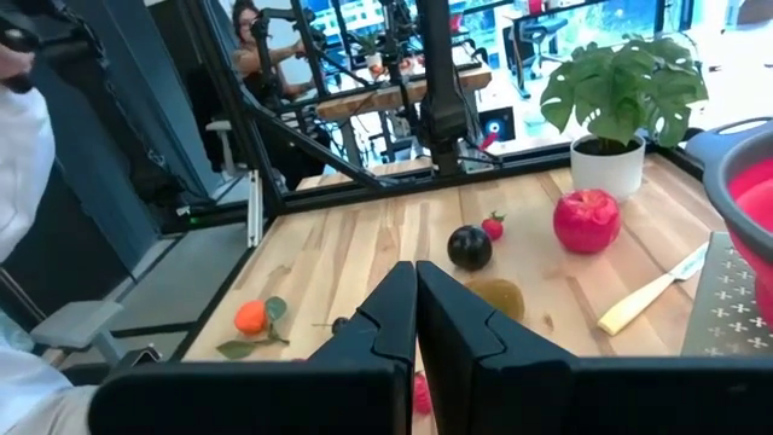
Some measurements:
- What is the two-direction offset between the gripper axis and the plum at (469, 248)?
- The gripper should go 9.7 cm right and 16.2 cm down.
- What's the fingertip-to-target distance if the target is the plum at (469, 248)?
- Around 40.7 cm, I'd say.
